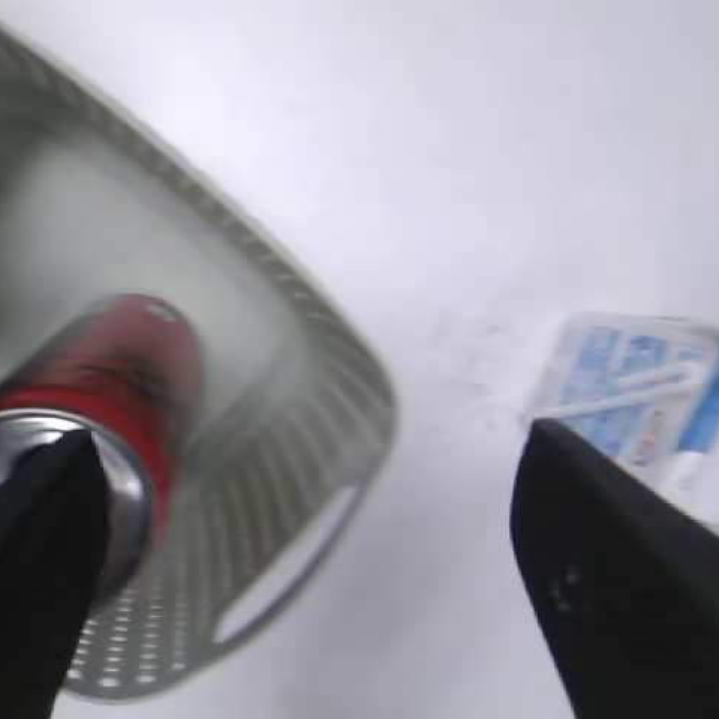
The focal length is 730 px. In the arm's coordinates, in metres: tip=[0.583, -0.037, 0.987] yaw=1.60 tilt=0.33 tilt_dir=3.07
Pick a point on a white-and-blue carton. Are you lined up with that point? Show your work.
White-and-blue carton: pixel (656, 406)
Going straight down, the gripper lands at: (292, 347)
Offset right in the picture ≈ 0.122 m
Offset up in the picture ≈ -0.014 m
Picture right, in the arm's axes = (cos(yaw), sin(yaw)) = (cos(1.60), sin(1.60)) = (-0.029, 1.000)
Picture up, in the arm's axes = (-sin(yaw), cos(yaw)) = (-1.000, -0.029)
Move = offset right × picture right + offset up × picture up = 0.122 × (-0.029, 1.000) + (-0.014) × (-1.000, -0.029) = (0.010, 0.122) m
Target = tip + move = (0.583, -0.037) + (0.010, 0.122) = (0.593, 0.085) m
Length of the move = √(0.010² + 0.122²) = 0.122 m
Lined up (within 0.02 m)? 0.122 ≥ 0.02, so no
